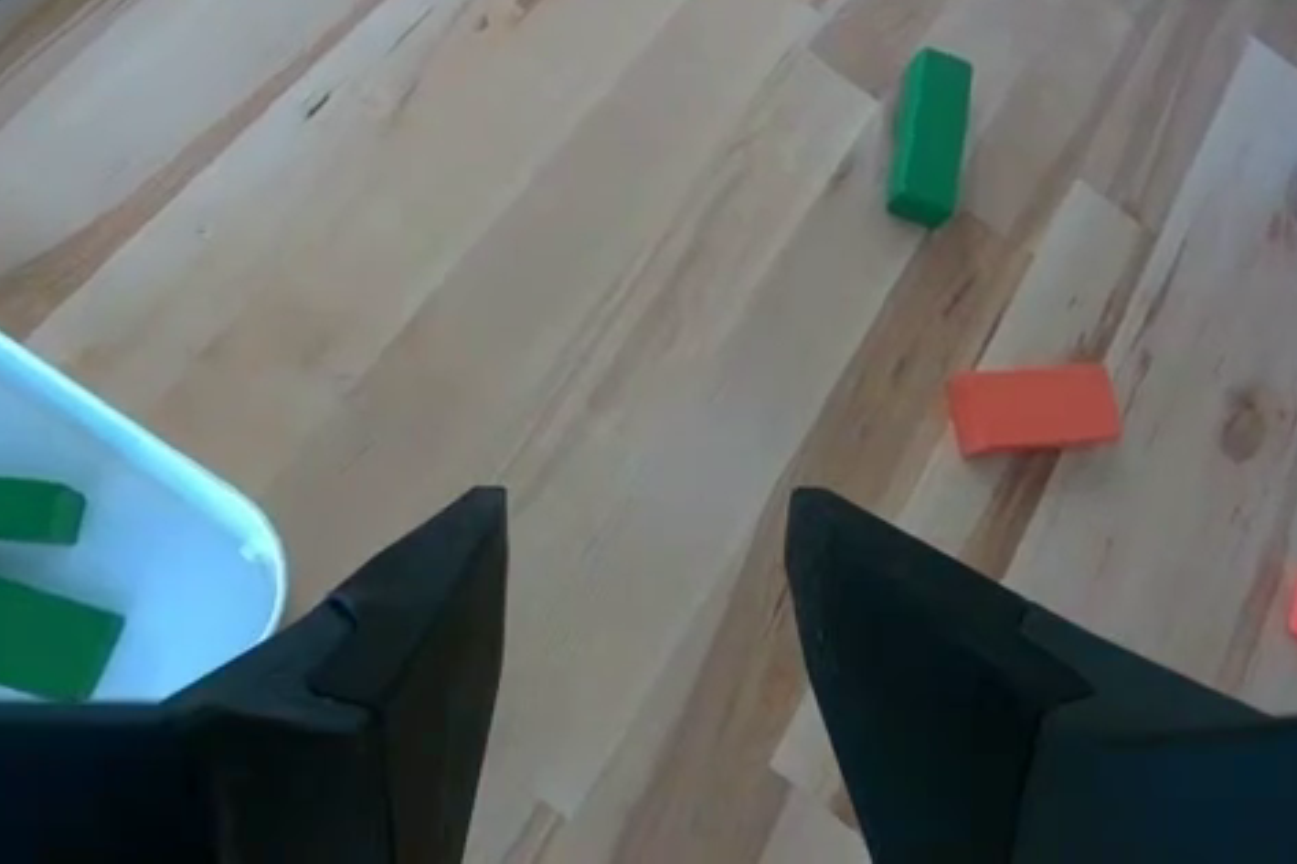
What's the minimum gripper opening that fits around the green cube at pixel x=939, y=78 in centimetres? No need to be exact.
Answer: 3
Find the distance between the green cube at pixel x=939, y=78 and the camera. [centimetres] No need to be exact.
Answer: 37
